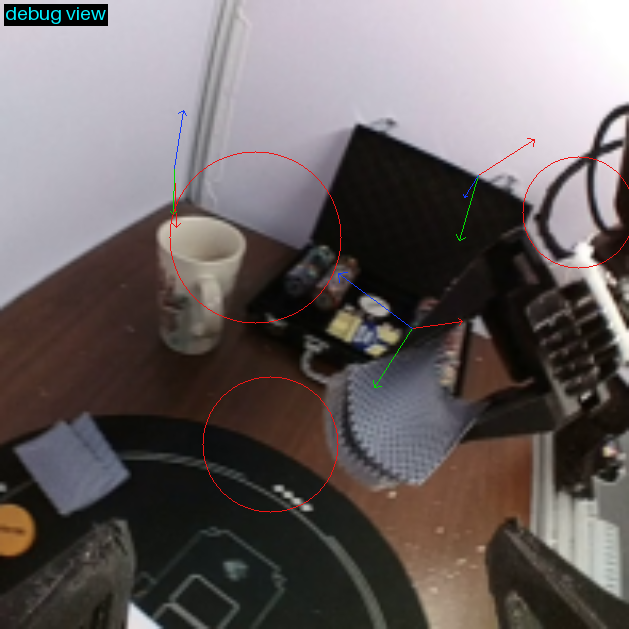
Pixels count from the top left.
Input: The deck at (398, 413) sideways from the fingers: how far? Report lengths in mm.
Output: Right by 39 millimeters
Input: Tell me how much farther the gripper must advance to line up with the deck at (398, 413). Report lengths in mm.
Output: About 94 millimeters
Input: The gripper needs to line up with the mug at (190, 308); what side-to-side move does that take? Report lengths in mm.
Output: Left by 126 millimeters
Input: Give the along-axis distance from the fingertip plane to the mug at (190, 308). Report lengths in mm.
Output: About 350 millimeters
